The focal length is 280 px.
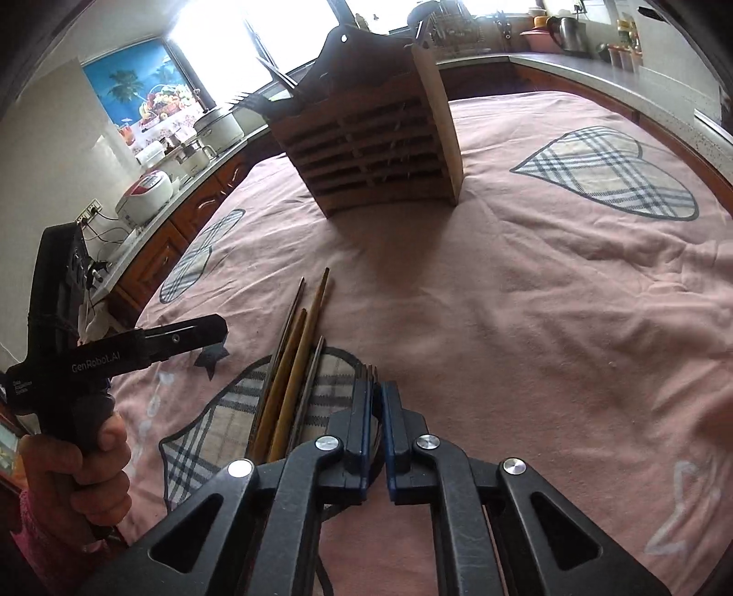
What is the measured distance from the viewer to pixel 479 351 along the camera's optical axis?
0.430 feet

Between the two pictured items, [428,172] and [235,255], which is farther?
[235,255]

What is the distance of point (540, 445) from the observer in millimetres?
94

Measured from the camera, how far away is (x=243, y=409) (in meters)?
0.17

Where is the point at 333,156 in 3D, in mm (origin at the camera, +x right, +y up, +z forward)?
(-34, 139, 220)

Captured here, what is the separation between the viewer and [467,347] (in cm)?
13.5

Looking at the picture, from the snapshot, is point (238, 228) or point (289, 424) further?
point (238, 228)

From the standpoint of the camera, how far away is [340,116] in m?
0.18

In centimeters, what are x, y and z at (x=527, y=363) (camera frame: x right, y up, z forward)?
(7.3, -2.3, 11.7)

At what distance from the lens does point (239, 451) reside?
149 millimetres

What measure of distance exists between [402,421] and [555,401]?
0.07m

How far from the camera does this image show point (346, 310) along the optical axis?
184 millimetres

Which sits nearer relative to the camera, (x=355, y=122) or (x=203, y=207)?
(x=355, y=122)

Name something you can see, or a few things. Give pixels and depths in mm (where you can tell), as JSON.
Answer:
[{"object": "slatted wooden utensil holder", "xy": [367, 142], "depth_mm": 198}, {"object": "metal fork", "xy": [367, 372]}]

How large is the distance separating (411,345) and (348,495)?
9.2cm

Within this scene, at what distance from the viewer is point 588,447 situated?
3.25 inches

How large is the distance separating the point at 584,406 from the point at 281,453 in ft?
0.50

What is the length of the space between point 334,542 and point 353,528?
13 mm
